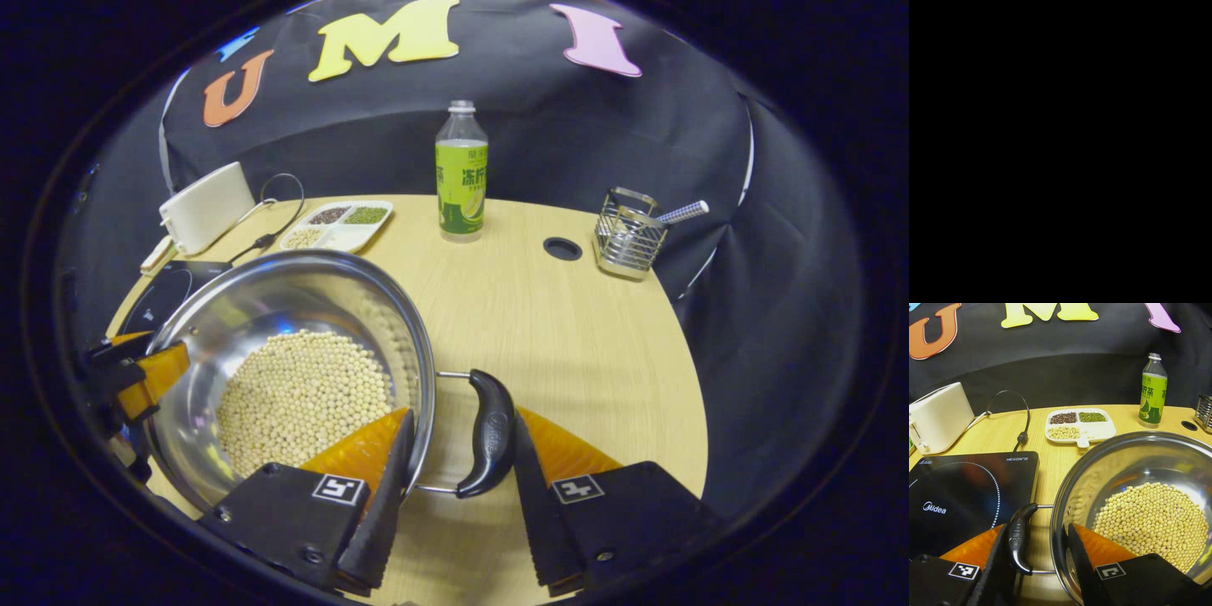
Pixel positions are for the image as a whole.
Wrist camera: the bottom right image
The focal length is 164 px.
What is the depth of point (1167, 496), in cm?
17.5
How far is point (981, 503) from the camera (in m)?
0.17
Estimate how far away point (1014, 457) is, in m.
0.23
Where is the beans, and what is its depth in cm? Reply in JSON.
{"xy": [1152, 522], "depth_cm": 15.5}
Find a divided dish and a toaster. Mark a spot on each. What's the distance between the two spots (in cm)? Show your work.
Divided dish: pixel (1080, 424), depth ≈ 34.2 cm
Toaster: pixel (938, 418), depth ≈ 32.1 cm
Difference across the image ≈ 33.0 cm
Depth difference = 34.2 - 32.1 = 2.1 cm
Straight-line distance = √(difference across the image² + depth difference²) = √(33.0² + 2.1²) = 33.1 cm
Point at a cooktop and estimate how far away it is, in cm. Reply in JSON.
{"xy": [951, 501], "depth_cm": 17.8}
